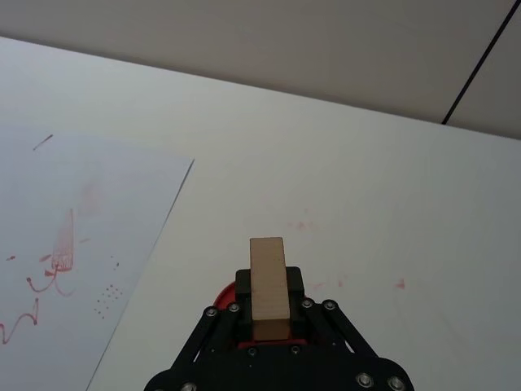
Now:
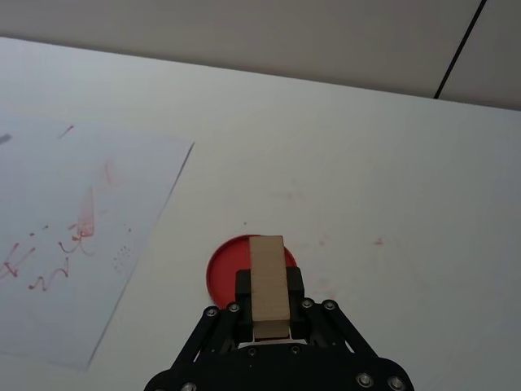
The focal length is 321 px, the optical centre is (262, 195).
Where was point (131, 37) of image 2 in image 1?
[123, 39]
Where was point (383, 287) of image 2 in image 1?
[410, 337]
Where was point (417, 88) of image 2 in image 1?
[427, 112]
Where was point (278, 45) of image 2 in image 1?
[286, 58]
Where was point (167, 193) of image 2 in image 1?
[162, 219]
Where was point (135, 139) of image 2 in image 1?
[125, 154]
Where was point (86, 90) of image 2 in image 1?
[69, 94]
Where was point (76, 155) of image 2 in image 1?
[54, 169]
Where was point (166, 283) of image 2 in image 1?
[162, 332]
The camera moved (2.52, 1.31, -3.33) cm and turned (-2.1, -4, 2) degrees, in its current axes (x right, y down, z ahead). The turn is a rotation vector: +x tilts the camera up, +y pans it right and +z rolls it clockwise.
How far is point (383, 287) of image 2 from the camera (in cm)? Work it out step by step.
Same point in image 1: (410, 337)
Lens distortion: small
With the camera's turn undone = (410, 337) rotated by (2.1, 4, -2) degrees = (440, 322)
Disparity in x = 440 - 383 = 57 px
Pixels from centre = 440 - 262 = 178 px
Depth = (focal length · move right - pixels from centre · move ahead) / disparity = (321 · 2.52 - 178 · (-3.33)) / 57 = (808.92 - (-592.74)) / 57 = 1401.66 / 57 = 24.6 cm
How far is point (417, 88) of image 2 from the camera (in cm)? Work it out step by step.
Same point in image 1: (427, 112)
Lens distortion: small
With the camera's turn undone = (427, 112) rotated by (2.1, 4, -2) degrees = (455, 89)
Disparity in x = 455 - 417 = 38 px
Pixels from centre = 455 - 262 = 193 px
Depth = (focal length · move right - pixels from centre · move ahead) / disparity = (321 · 2.52 - 193 · (-3.33)) / 38 = (808.92 - (-642.69)) / 38 = 1451.61 / 38 = 38.2 cm
